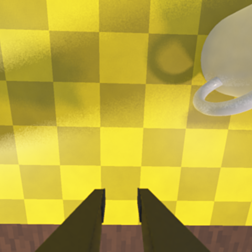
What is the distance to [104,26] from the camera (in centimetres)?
18.8

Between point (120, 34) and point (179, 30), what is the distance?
0.197ft

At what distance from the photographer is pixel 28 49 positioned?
19.2 cm

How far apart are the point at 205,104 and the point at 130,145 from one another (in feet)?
0.35

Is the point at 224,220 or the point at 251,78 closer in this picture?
the point at 251,78

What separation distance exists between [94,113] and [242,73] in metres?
0.14

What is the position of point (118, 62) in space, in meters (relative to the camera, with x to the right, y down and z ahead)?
(-0.008, -0.068, 0.198)

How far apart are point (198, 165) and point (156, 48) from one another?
150 millimetres

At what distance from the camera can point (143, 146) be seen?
0.23 metres

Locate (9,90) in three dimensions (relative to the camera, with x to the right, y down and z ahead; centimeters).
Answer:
(-12.8, -3.9, 20.3)

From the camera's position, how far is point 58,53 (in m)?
0.19

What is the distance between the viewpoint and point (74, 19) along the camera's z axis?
186mm

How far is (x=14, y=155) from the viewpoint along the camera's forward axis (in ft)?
0.74

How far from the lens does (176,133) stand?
0.733ft

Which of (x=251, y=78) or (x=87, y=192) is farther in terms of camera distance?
(x=87, y=192)

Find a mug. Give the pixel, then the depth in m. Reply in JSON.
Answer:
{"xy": [248, 59], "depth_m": 0.127}

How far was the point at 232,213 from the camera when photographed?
0.26 m
